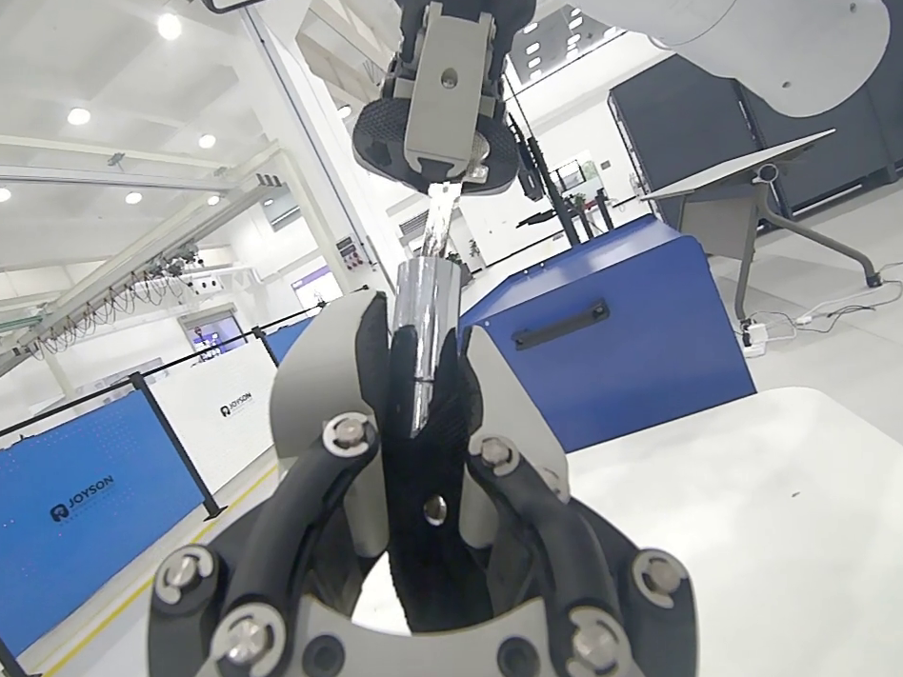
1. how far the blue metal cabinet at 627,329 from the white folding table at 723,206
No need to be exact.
about 2140 millimeters
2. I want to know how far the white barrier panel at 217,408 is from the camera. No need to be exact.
about 3845 millimeters
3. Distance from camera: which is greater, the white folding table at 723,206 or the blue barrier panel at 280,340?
the blue barrier panel
